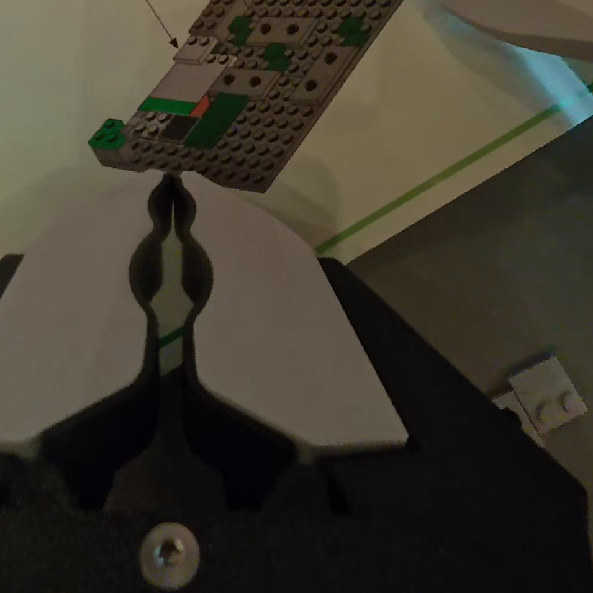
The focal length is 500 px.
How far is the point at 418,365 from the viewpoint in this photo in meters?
0.084

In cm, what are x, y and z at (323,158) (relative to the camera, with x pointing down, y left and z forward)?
(-4.4, -0.6, 15.5)

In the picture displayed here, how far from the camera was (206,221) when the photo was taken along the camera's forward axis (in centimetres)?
10.2

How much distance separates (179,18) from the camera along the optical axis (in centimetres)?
14.9

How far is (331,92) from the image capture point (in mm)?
153

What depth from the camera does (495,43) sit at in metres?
0.157

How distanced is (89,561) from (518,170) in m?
0.170

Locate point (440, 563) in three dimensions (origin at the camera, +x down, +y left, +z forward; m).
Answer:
(0.025, -0.012, 0.059)

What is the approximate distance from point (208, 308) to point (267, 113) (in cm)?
9.2

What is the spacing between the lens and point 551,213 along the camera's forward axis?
0.179m

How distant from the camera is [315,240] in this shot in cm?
15.5

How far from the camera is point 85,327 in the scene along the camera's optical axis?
0.075 meters

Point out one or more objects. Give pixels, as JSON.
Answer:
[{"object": "open instruction booklet", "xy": [33, 15]}]
